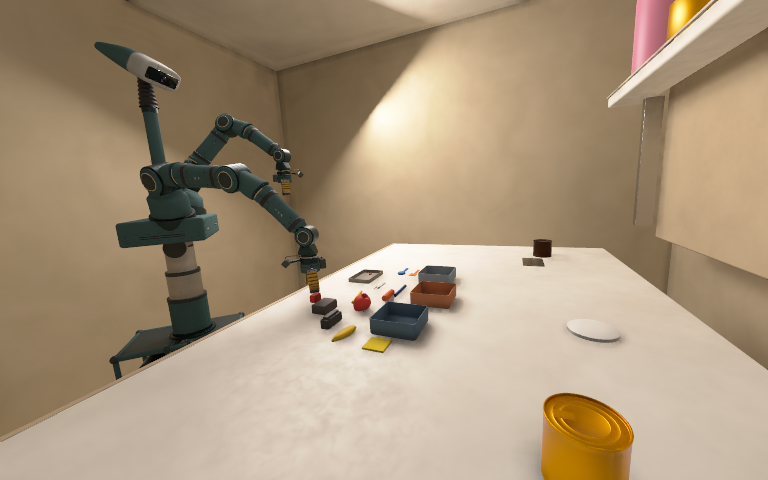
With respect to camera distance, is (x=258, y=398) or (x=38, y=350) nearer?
(x=258, y=398)

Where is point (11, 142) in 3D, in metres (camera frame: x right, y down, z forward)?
(-1.830, -0.479, 1.448)

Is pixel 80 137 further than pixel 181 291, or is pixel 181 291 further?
pixel 80 137

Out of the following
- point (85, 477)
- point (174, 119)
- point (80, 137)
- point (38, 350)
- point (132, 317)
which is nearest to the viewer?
point (85, 477)

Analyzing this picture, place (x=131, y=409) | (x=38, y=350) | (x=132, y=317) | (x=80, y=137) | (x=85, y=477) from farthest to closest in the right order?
(x=132, y=317), (x=80, y=137), (x=38, y=350), (x=131, y=409), (x=85, y=477)

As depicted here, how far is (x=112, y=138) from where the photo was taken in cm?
181.1

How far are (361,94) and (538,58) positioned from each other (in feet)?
4.738

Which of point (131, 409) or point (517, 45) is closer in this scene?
point (131, 409)

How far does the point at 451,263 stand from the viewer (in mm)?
1476

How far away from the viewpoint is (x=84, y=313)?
170.5 cm

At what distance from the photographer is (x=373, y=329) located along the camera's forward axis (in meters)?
0.782

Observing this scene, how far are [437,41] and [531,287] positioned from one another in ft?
7.217

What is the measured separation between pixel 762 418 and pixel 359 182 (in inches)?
105.82

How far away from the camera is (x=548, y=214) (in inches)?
89.46

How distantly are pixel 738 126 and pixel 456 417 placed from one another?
57.94 inches

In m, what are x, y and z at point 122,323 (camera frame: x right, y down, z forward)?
(-1.661, 0.530, 1.872)

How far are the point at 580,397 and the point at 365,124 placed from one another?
2.711 meters

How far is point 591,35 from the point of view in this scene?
1.986 meters

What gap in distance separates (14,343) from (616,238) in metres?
3.616

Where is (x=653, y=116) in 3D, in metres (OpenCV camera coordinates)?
(1.445, -0.662, 1.581)

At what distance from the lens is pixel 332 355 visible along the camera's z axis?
2.294 ft

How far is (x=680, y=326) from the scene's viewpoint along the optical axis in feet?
2.433

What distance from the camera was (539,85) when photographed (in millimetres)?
2152
